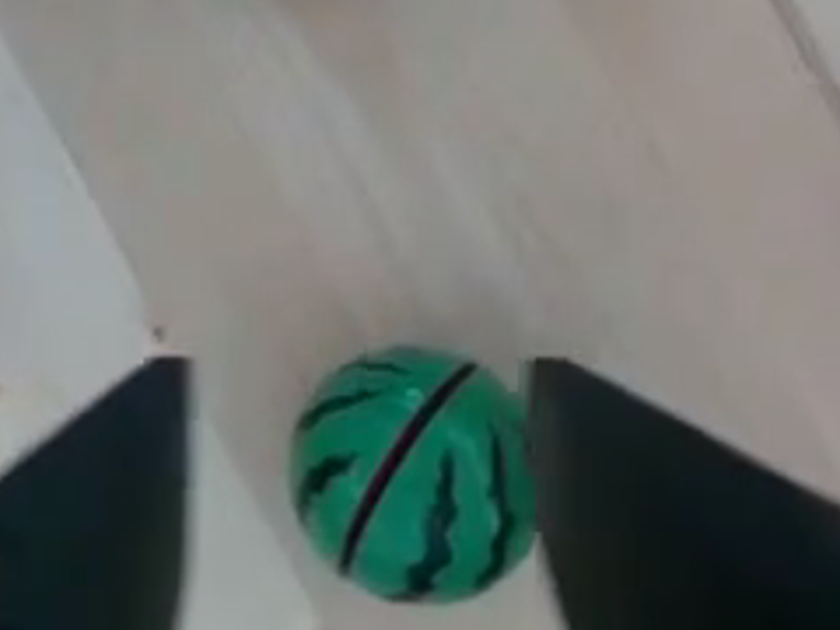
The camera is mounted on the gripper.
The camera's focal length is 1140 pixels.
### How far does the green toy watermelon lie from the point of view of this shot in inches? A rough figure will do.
about 10 inches

